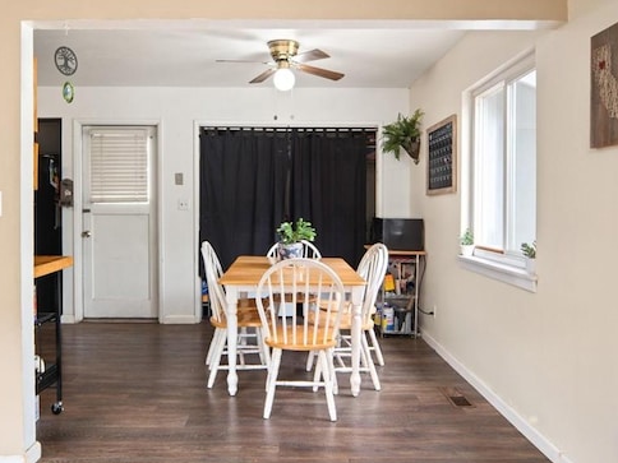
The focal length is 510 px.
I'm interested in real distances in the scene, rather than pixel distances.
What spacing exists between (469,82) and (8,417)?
3271 mm

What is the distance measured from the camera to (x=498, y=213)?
3378 millimetres

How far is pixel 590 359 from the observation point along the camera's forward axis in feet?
6.88

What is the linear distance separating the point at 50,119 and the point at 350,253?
3.25 metres

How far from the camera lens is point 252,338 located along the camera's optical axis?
14.6ft

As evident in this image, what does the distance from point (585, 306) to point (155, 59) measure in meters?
3.36

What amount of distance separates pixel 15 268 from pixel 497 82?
285 cm

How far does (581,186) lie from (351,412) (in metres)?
1.61

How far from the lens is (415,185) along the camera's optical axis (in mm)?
4870

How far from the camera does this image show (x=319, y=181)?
5070 millimetres

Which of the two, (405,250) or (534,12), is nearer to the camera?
(534,12)

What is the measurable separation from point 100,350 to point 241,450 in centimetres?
211

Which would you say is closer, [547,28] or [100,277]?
[547,28]

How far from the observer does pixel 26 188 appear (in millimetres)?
2121

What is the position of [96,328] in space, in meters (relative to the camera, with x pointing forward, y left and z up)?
(4.67, 2.01, -0.92)

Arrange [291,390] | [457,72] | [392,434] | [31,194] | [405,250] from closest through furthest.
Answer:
[31,194] < [392,434] < [291,390] < [457,72] < [405,250]

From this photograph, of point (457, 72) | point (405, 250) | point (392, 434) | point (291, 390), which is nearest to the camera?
point (392, 434)

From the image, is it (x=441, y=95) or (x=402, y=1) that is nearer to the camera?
(x=402, y=1)

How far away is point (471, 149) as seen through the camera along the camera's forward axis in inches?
140

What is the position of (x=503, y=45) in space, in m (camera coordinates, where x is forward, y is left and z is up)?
(2.94, -1.09, 1.05)

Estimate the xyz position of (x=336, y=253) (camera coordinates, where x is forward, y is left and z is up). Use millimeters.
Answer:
(5113, -269, -218)

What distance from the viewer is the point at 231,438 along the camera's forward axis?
2472mm

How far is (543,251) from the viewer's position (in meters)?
2.47
